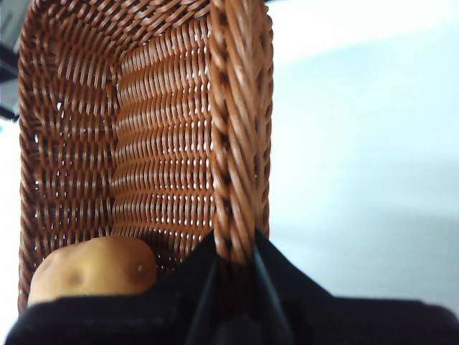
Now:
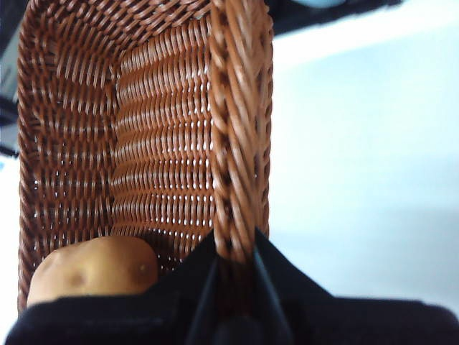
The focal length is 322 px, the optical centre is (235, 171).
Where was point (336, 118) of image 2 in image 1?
[368, 88]
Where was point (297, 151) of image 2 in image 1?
[323, 123]
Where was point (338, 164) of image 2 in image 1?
[369, 139]
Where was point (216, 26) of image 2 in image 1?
moved
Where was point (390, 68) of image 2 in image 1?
[433, 35]
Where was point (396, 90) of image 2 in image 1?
[440, 59]
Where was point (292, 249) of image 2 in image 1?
[313, 228]
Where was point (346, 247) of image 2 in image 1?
[376, 228]
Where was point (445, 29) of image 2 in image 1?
out of view
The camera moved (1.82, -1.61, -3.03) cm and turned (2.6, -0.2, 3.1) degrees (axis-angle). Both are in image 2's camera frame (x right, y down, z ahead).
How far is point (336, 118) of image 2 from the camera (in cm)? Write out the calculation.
In image 1: (368, 88)
Lens distortion: small
Without the rotation = (368, 88) rotated by (-2.6, 0.2, -3.1) degrees = (364, 96)
Parallax in x = 364 - 336 = 28 px
Pixels from centre = 364 - 235 = 129 px
Depth = (focal length * move right - pixels from centre * move ahead) / parallax = (322 * 1.82 - 129 * (-3.03)) / 28 = (586.04 - (-390.87)) / 28 = 976.91 / 28 = 34.9 cm
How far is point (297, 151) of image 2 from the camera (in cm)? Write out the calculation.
In image 1: (323, 123)
Lens distortion: small
Without the rotation = (323, 123) rotated by (-2.6, 0.2, -3.1) degrees = (321, 133)
Parallax in x = 321 - 297 = 24 px
Pixels from centre = 321 - 235 = 86 px
Depth = (focal length * move right - pixels from centre * move ahead) / parallax = (322 * 1.82 - 86 * (-3.03)) / 24 = (586.04 - (-260.58)) / 24 = 846.62 / 24 = 35.3 cm
